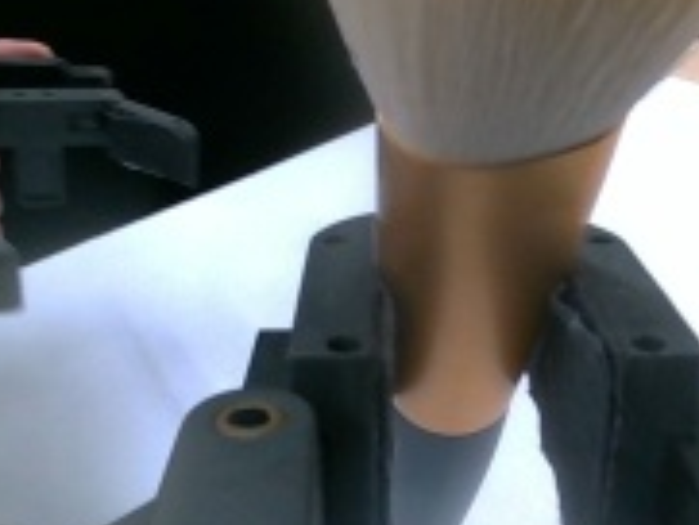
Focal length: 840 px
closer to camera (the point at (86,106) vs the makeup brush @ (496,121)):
the makeup brush @ (496,121)
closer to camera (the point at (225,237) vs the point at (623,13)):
the point at (623,13)
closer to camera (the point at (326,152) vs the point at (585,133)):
the point at (585,133)
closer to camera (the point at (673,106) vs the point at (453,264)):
the point at (453,264)
